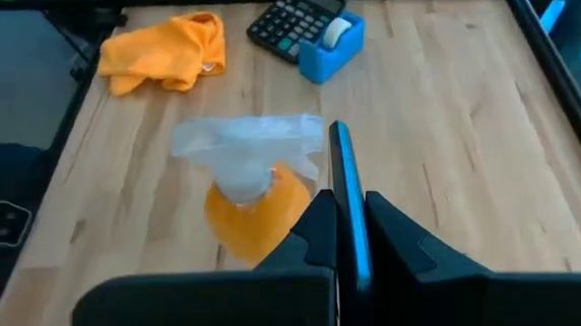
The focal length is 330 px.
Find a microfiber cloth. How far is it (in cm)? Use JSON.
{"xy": [173, 52], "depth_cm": 49.6}
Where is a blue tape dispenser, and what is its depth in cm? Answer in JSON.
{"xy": [326, 54], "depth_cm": 48.1}
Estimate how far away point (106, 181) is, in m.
0.429
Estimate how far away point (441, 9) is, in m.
0.613
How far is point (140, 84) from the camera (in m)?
0.514
